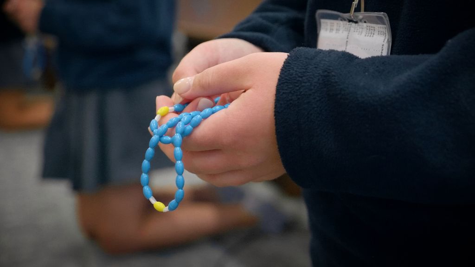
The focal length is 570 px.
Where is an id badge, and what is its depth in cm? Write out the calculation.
Position in the image: (354, 32)
Edge pixels: (317, 27), (390, 38)
Size in pixels = √((390 - 317)² + (38 - 27)²) = 74 px
Physical size ≈ 7.6 cm
Distance from the camera = focal length × physical size / size in pixels = 570 × 7.6 / 74 = 58.5 cm
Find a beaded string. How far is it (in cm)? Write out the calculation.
Position in the image: (177, 139)
Edge pixels: (153, 206), (187, 104)
Size in pixels = √((187 - 153)² + (206 - 104)²) = 108 px
Physical size ≈ 10.1 cm
Distance from the camera = focal length × physical size / size in pixels = 570 × 10.1 / 108 = 53.3 cm
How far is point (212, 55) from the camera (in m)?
0.629
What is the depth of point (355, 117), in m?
0.469
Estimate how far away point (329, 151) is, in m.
0.481
